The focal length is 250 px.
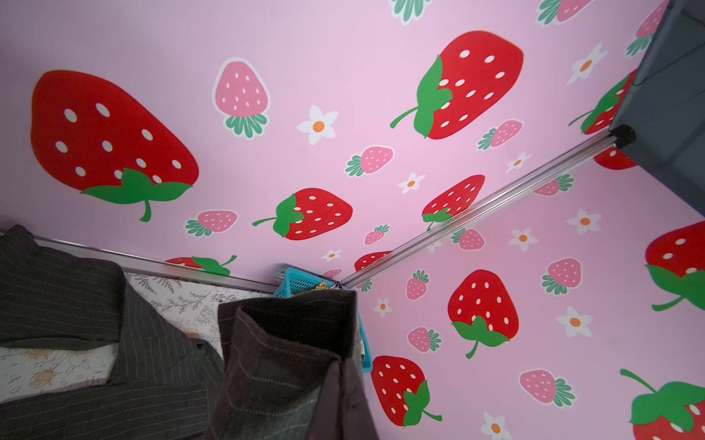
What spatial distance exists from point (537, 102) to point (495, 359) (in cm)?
56.3

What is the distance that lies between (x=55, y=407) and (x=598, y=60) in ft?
3.152

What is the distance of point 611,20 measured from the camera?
1.267 ft

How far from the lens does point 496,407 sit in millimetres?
601

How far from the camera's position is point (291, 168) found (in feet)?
1.422

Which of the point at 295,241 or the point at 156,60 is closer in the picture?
the point at 156,60

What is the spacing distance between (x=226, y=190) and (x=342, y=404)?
0.424 meters

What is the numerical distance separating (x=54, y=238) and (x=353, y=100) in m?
0.510

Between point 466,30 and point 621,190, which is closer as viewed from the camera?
point 466,30

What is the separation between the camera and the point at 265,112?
0.341 meters

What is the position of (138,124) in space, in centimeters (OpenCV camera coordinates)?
(-25.3, -12.5, 30.6)

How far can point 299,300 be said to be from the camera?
4.64 inches

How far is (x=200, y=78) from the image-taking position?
0.288 meters

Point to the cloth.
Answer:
[290,362]

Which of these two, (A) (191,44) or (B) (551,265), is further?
(B) (551,265)

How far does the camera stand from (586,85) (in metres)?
0.483

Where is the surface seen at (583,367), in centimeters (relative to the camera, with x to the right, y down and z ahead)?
(53.2, 28.0, 54.2)

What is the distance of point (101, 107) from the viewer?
0.918 ft
